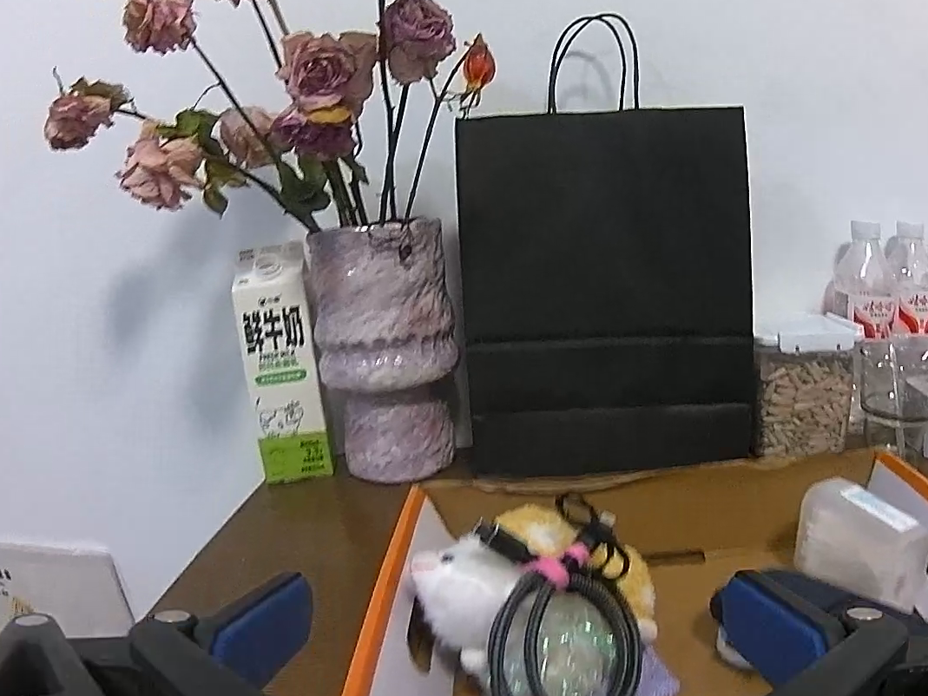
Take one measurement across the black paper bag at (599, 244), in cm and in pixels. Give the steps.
Real size ≈ 25.1 cm
Edge pixels: (461, 250), (749, 238)
Size in pixels = √((749 − 461)² + (250 − 238)²) = 288 px
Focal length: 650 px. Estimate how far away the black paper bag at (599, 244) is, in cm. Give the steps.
Distance = focal length × real size / size in pixels = 650 × 25.1 / 288 = 56.6 cm
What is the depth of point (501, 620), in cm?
27.2
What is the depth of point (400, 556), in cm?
33.8
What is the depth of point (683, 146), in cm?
50.6
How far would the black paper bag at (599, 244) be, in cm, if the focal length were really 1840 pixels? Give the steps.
Distance = focal length × real size / size in pixels = 1840 × 25.1 / 288 = 160.4 cm
